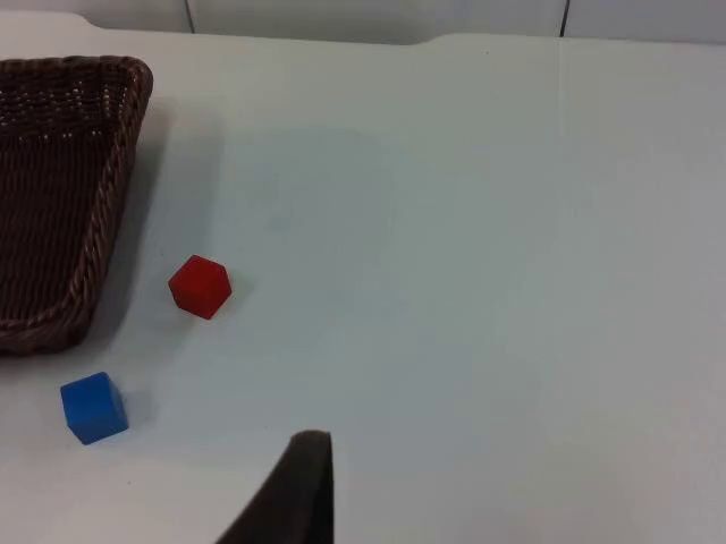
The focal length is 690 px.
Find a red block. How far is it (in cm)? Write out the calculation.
Position in the image: (200, 286)
Edges: (181, 309), (218, 264)
Size in pixels = √((218 - 181)² + (309 - 264)²) = 58 px
Real size ≈ 4.3 cm
Distance from the camera = focal length · real size / size in pixels = 690 · 4.3 / 58 = 51.2 cm
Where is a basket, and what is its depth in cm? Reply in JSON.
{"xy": [72, 112], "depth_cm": 60.9}
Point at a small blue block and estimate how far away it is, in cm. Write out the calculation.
Position in the image: (92, 399)
Edges: (83, 379), (103, 437)
Size in pixels = √((103 - 83)² + (437 - 379)²) = 61 px
Real size ≈ 3.8 cm
Distance from the camera = focal length · real size / size in pixels = 690 · 3.8 / 61 = 43.0 cm
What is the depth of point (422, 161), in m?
0.601
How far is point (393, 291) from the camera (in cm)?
50.6
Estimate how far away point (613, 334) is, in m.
0.476
